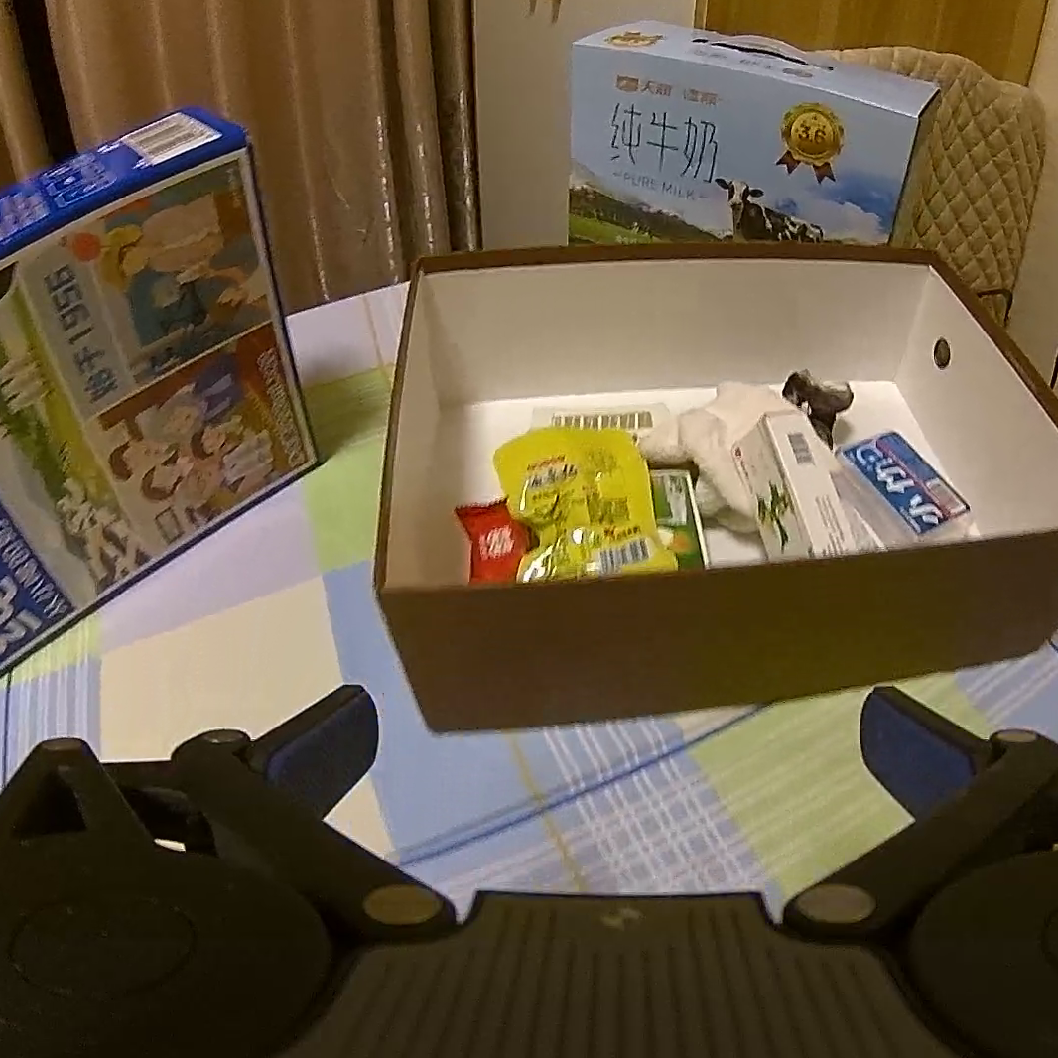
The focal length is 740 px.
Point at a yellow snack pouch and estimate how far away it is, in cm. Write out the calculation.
Position in the image: (580, 485)
Endpoints: (516, 518), (650, 489)
Size in the image = sqrt((650 - 516)**2 + (518 - 489)**2) = 137 px
Real size ~ 7.2 cm
Distance from the camera = focal length * real size / size in the image = 740 * 7.2 / 137 = 38.9 cm
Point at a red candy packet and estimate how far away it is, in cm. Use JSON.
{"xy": [497, 539], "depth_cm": 38.5}
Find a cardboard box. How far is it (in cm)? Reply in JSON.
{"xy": [508, 332], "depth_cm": 45.8}
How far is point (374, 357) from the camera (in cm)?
52.8
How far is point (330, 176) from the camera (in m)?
1.279
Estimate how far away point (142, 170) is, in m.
0.259
